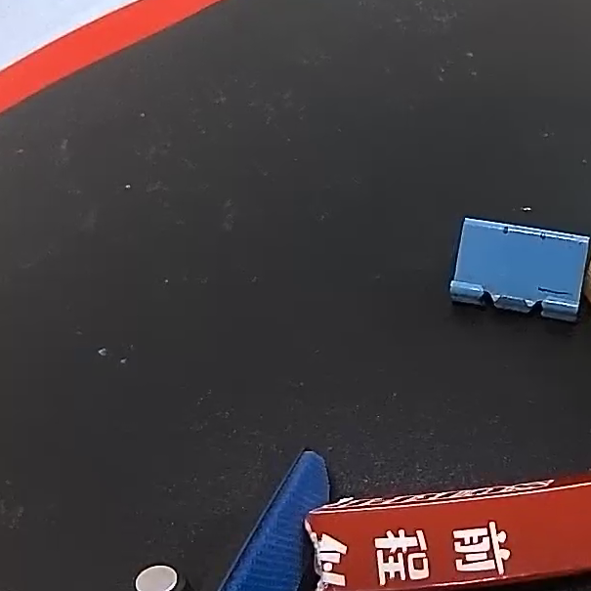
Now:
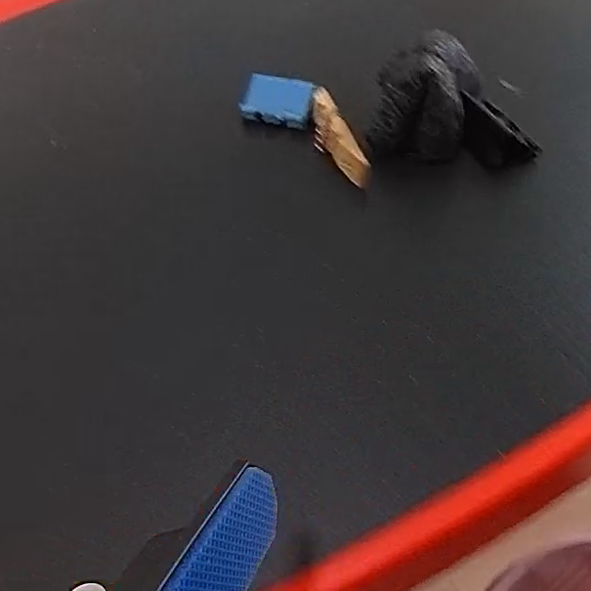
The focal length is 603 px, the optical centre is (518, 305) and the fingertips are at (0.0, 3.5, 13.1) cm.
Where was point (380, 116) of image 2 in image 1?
out of view
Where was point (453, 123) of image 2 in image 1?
out of view
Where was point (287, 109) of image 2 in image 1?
[544, 290]
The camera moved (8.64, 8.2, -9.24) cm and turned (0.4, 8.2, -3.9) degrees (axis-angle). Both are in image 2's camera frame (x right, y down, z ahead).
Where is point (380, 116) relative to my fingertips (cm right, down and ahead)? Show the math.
In image 1: out of view, so can't triangulate
Estimated depth ≈ 22.9 cm
Right of the camera ≈ -5.5 cm
Down from the camera ≈ -7.6 cm
From the fingertips = (right, down, depth) - fingertips = (-5.5, -7.6, 22.9) - (0.0, 3.5, 13.1) = (-5.5, -11.1, 9.8) cm
Would the fingertips close on that exact spot? no
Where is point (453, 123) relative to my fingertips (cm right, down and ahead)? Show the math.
In image 1: out of view, so can't triangulate
Estimated depth ≈ 23.4 cm
Right of the camera ≈ -2.6 cm
Down from the camera ≈ -7.3 cm
From the fingertips = (right, down, depth) - fingertips = (-2.6, -7.3, 23.4) - (0.0, 3.5, 13.1) = (-2.6, -10.8, 10.3) cm
Would the fingertips close on that exact spot? no
